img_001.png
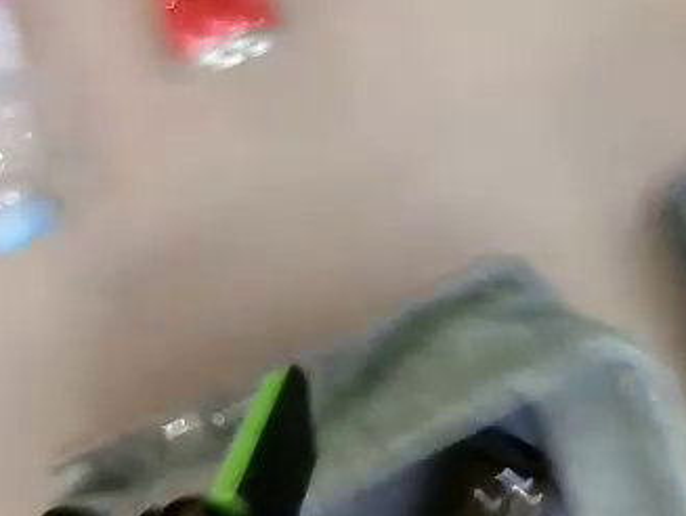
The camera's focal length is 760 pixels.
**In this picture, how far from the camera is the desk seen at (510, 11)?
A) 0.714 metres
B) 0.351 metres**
B)

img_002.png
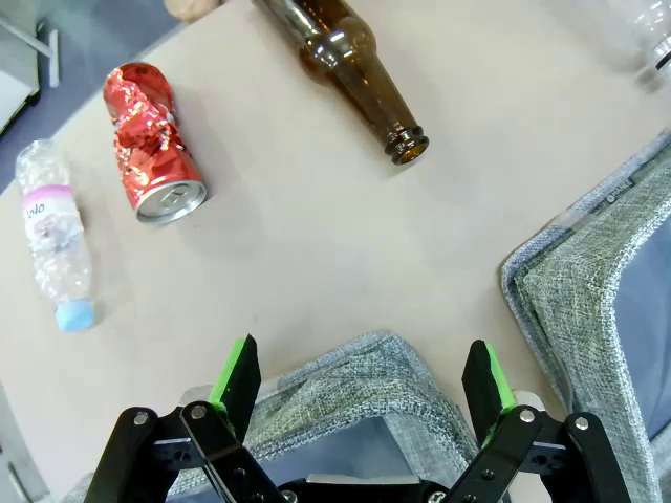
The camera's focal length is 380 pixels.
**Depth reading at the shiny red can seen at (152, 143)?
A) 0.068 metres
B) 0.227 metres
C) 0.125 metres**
B)

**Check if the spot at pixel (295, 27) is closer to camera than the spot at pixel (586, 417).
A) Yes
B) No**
B)

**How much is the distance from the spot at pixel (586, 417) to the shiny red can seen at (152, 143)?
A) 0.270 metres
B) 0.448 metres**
A)

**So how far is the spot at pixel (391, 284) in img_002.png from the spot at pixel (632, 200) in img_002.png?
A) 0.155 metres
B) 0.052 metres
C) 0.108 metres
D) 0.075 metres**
A)

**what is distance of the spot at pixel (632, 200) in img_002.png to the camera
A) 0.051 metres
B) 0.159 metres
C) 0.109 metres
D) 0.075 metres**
B)

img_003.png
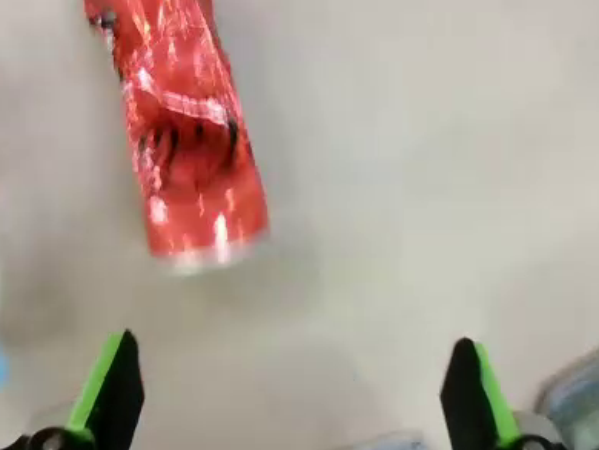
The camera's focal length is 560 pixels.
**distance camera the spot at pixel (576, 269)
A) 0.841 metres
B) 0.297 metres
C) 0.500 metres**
B)

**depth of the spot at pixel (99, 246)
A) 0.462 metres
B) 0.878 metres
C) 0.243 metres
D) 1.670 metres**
C)

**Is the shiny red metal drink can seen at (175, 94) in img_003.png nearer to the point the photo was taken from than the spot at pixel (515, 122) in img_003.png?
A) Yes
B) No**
A)

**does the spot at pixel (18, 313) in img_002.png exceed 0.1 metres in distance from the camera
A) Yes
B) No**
A)

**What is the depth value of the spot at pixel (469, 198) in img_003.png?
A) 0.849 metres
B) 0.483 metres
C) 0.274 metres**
C)

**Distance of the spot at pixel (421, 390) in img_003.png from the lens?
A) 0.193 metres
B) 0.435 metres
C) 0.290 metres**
C)

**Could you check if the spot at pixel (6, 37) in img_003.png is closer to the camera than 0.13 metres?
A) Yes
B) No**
B)

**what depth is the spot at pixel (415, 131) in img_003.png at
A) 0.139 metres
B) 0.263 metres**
B)

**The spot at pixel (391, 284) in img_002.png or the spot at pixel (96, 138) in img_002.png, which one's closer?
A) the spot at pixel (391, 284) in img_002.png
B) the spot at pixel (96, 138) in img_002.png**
A)

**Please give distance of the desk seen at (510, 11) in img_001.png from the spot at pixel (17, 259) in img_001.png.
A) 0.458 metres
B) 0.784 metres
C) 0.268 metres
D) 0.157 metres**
C)

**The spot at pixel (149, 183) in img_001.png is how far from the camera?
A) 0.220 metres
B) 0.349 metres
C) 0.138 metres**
B)

